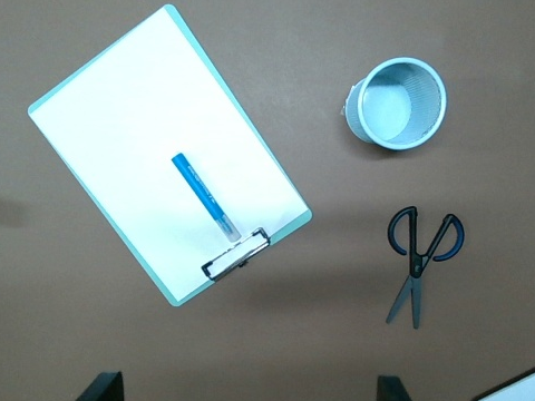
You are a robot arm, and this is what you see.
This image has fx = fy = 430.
Would the clipboard at (149, 101) go between two walls 7 inches apart? -> no
Compute the norm of the vector from the blue marker at (182, 163) to the clipboard at (149, 101). I need it in inches. Round it. Write numbers in words. -> three inches
The clipboard at (149, 101) is how far from the camera? I need it in inches. Round it. Write numbers in words. -> twenty-one inches
Tell me how far into the scene the blue marker at (182, 163) sits, measured from the camera. I need it in inches. Round it. Write numbers in words. -> twenty-one inches
